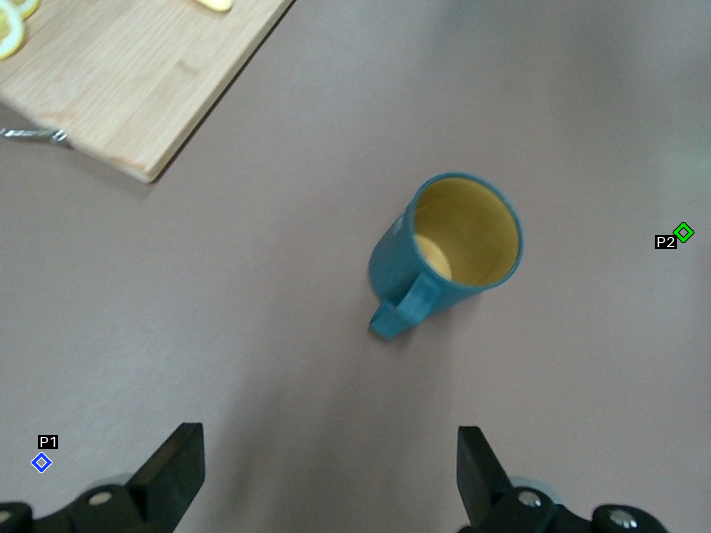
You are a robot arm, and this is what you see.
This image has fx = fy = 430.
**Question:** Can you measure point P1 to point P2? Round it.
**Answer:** 61 cm.

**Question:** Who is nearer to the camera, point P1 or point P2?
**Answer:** Point P1.

